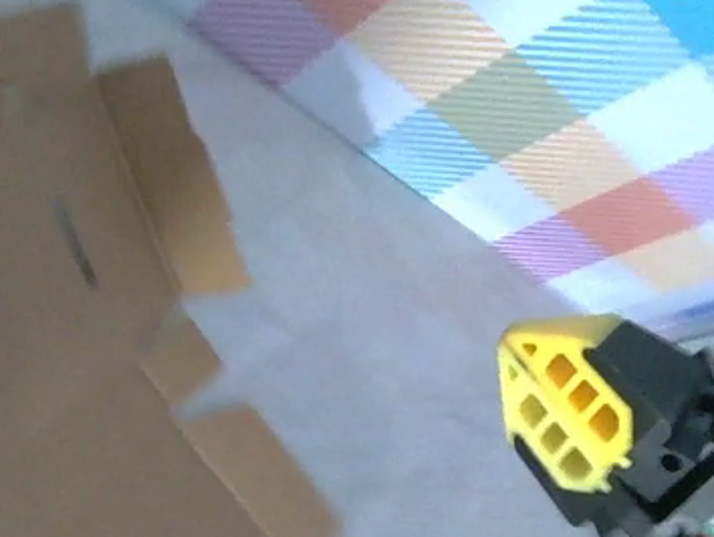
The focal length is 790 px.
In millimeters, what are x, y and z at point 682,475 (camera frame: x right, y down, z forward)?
(99, 63, 237)

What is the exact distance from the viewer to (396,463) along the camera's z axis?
0.61 m

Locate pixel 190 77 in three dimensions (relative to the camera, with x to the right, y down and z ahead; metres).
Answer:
(-0.121, -0.137, 0.584)

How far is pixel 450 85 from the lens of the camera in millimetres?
618

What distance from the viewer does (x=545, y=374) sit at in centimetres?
26.8

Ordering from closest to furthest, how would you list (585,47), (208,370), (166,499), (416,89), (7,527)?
(7,527) → (166,499) → (208,370) → (585,47) → (416,89)

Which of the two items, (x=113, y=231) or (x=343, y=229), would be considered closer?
(x=113, y=231)

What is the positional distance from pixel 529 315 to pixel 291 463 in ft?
1.13

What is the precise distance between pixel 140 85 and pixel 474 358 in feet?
1.28

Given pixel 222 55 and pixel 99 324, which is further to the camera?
pixel 222 55

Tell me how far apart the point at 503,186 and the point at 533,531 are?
1.020ft

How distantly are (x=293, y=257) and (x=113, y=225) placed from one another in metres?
0.15

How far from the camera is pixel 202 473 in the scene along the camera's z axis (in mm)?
494

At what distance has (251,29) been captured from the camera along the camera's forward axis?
59.6 cm

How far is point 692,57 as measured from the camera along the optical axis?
0.56 m

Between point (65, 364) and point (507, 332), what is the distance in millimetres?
282

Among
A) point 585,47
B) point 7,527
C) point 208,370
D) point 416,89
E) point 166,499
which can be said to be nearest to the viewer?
point 7,527

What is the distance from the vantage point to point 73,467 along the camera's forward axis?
1.438ft

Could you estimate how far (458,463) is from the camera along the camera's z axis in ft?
2.17

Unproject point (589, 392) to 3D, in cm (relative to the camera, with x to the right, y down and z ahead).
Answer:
(7.7, 4.1, 26.2)

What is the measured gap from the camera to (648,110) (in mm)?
610

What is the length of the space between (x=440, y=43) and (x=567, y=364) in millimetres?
368
